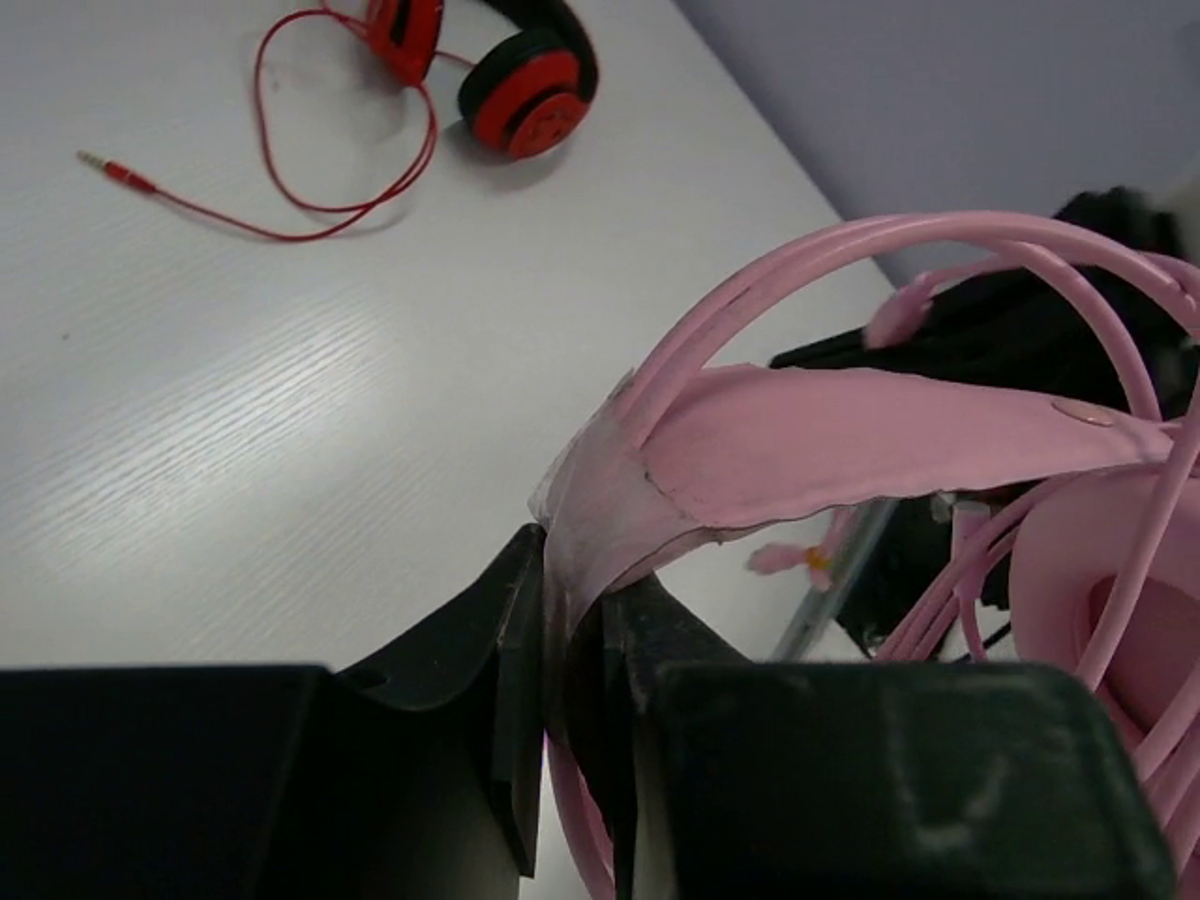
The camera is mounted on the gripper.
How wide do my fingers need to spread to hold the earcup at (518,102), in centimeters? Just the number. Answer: 8.5
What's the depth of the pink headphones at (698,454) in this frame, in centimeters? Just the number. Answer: 12.1
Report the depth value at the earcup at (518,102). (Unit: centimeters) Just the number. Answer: 48.4
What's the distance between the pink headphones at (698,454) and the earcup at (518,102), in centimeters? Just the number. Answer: 44.0
